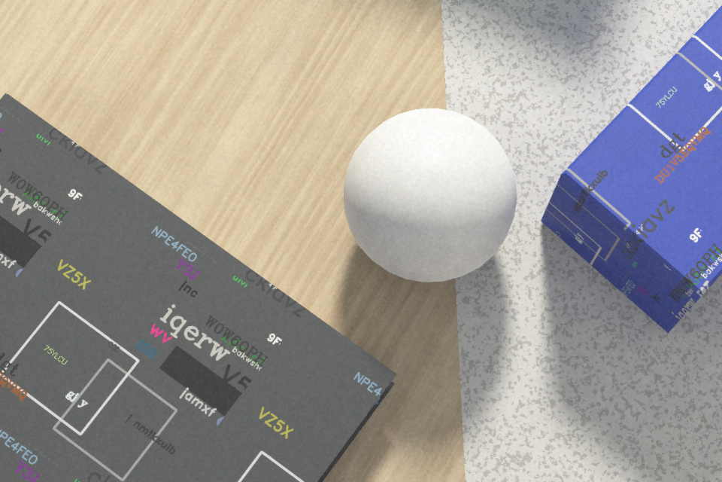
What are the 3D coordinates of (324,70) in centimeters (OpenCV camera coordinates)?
(-1.0, -4.5, 44.3)

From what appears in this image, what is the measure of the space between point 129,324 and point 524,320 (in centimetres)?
10.0

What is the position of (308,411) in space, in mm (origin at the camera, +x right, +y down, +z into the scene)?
(-13, 41, 404)

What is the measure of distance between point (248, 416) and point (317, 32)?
0.355ft

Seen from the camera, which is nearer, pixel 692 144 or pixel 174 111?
pixel 692 144

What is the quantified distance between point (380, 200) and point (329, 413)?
54 millimetres

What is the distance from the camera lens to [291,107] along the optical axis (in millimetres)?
440

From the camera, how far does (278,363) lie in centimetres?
40.7

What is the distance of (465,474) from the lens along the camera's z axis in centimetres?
41.4

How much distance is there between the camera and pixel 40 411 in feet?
1.322

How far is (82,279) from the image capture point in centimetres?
41.2

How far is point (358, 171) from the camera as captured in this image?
400 mm

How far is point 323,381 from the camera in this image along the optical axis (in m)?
0.406

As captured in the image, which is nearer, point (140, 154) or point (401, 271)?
point (401, 271)

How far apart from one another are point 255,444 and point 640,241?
0.104 metres

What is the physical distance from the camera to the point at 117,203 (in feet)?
1.370

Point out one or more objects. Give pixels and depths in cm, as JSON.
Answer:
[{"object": "ball", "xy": [429, 195], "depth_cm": 39.0}]
